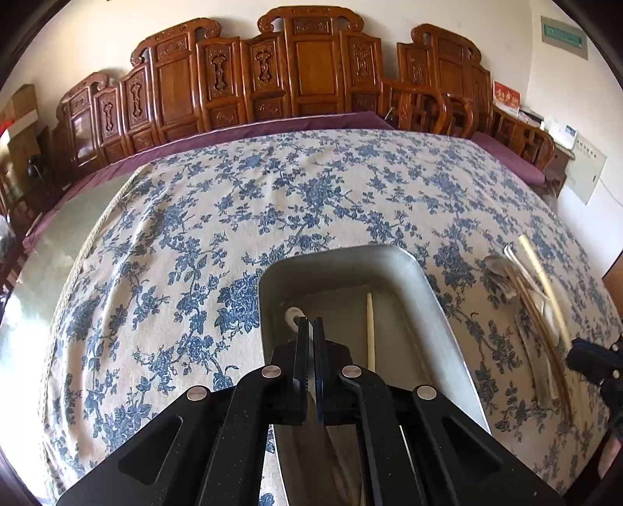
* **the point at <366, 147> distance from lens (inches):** 17.8
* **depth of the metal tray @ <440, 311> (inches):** 5.7
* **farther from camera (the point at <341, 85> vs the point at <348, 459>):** point at <341, 85>
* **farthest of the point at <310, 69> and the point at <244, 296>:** point at <310, 69>
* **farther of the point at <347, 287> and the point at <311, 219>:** point at <311, 219>
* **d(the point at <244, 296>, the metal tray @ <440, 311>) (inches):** 6.7
